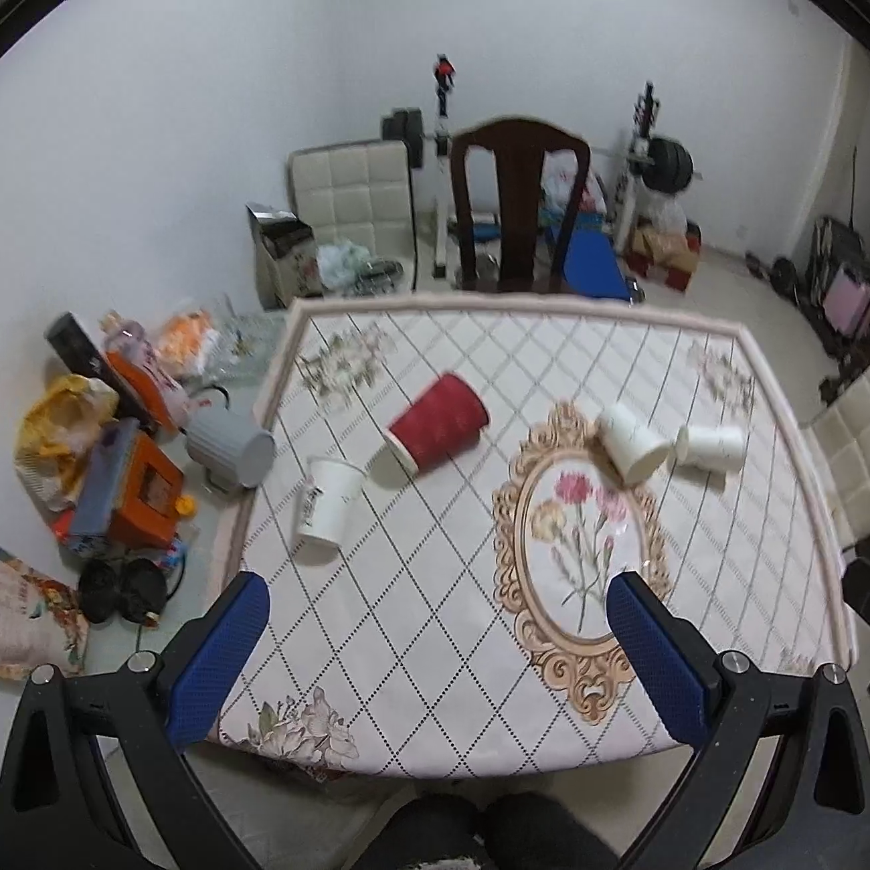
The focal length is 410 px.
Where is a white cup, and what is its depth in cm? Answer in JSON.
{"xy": [629, 442], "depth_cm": 43.9}
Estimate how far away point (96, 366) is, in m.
0.398
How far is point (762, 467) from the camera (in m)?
0.473
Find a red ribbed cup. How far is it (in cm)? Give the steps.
Position in the image: (438, 429)
Endpoints: (395, 456), (477, 394)
Span in the image = √((477 - 395)² + (456 - 394)²) = 103 px
Real span ≈ 11.5 cm
Depth = focal length · real span / span in the image = 410 · 11.5 / 103 = 45.8 cm
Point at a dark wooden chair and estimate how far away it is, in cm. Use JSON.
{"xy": [515, 200], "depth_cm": 100.9}
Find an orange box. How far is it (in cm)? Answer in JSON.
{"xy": [143, 491], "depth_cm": 40.0}
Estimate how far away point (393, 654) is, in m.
0.381
